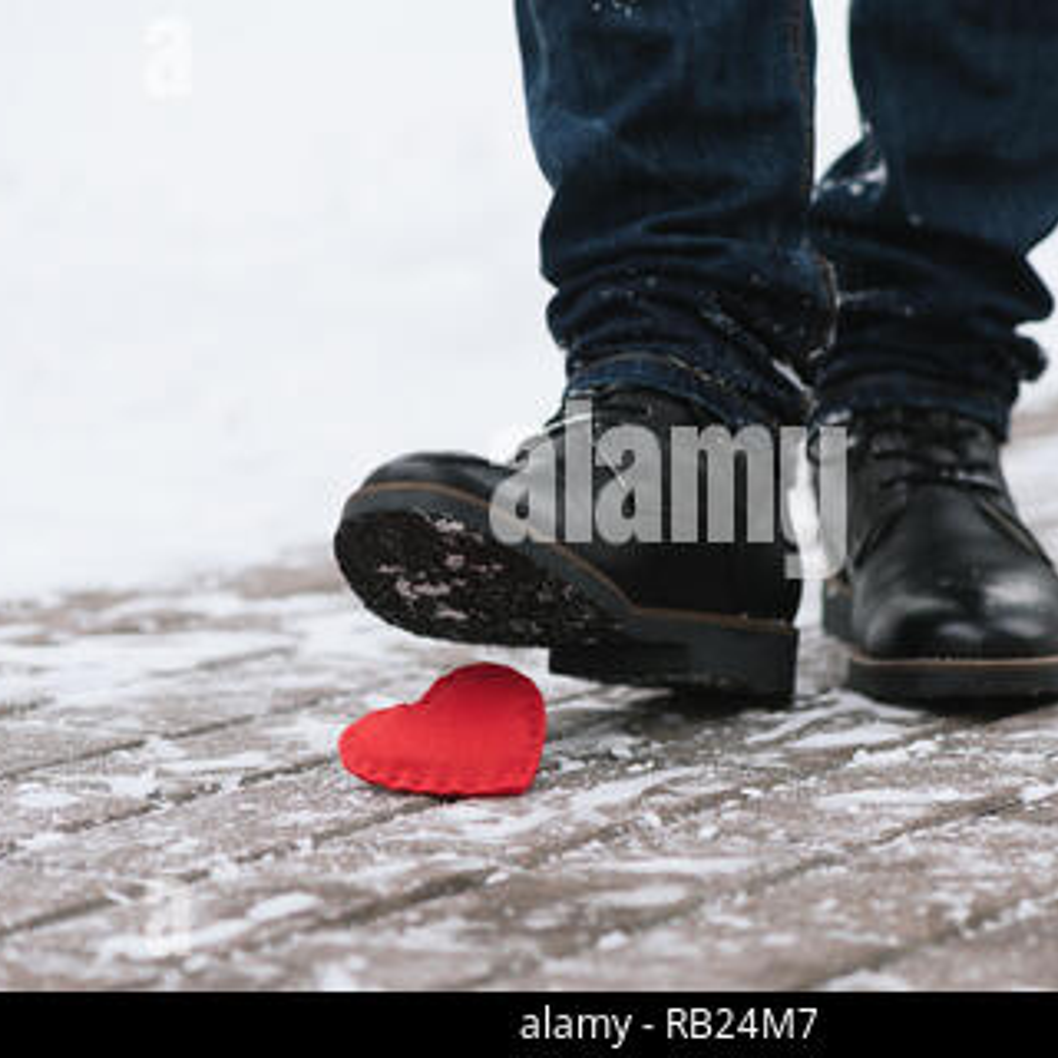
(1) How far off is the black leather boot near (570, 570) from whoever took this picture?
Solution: 144 centimeters.
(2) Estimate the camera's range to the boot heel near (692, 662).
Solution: 153 centimeters.
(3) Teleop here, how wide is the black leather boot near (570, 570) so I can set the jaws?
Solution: 13 centimeters.
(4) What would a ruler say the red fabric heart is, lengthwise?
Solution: 9 centimeters.
